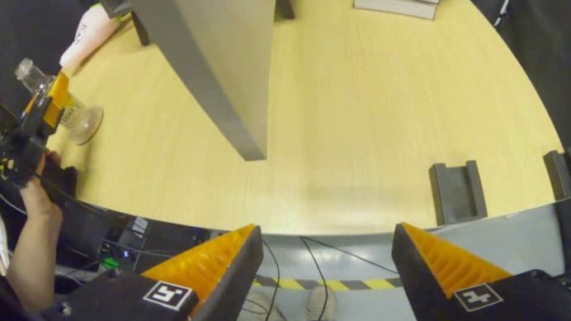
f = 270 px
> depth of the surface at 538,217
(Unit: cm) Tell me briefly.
77 cm from the camera.
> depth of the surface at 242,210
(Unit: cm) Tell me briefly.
30 cm from the camera.
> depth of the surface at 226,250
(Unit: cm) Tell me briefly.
13 cm from the camera.
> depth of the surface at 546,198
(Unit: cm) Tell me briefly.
21 cm from the camera.
